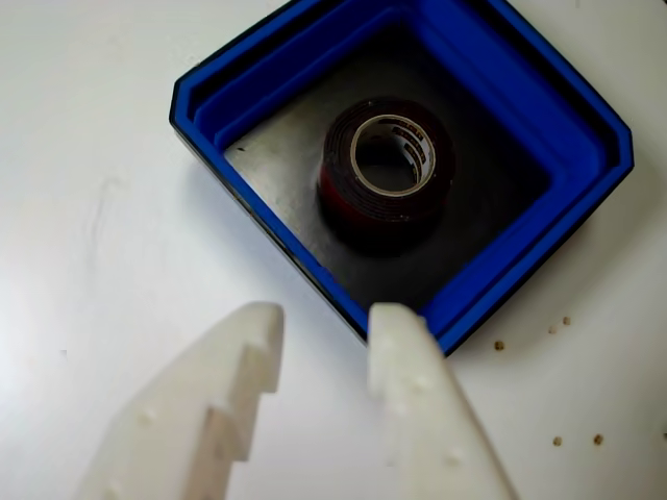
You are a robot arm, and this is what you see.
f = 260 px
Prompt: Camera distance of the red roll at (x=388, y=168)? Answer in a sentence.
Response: Seen from the camera, the red roll at (x=388, y=168) lies at a depth of 19.2 centimeters.

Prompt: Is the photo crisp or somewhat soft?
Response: Somewhat soft

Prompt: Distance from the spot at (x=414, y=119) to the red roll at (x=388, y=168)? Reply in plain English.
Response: Straight-line distance, the red roll at (x=388, y=168) to the spot at (x=414, y=119): 3.6 centimeters.

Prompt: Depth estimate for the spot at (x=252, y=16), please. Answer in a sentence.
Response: The depth of the spot at (x=252, y=16) is 22.1 centimeters.

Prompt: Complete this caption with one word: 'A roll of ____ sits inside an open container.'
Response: Tape

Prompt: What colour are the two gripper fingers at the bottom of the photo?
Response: White or off-white

